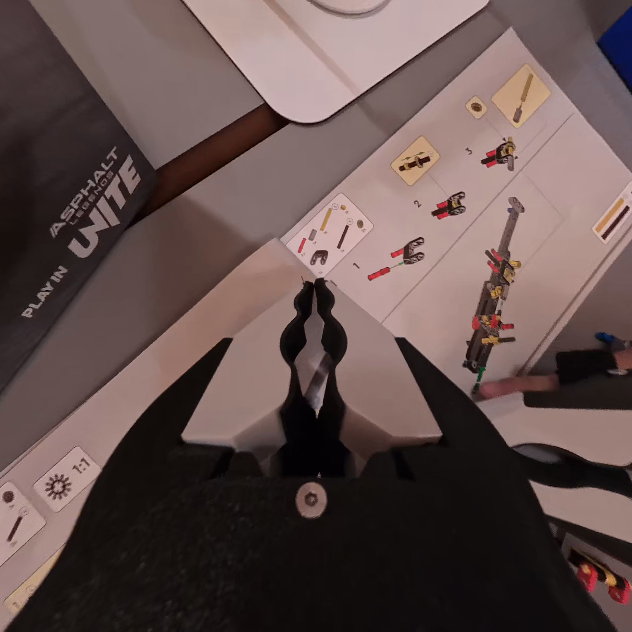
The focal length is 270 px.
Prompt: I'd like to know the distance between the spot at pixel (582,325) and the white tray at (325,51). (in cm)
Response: 28.5 cm.

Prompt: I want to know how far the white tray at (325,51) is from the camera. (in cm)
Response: 18.8 cm.

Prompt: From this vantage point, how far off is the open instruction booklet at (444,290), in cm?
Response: 18.9 cm.

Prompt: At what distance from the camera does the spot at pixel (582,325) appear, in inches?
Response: 8.3 in.

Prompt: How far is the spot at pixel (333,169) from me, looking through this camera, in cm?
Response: 18.5 cm.

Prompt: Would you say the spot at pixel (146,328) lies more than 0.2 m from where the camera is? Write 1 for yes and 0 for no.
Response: 0

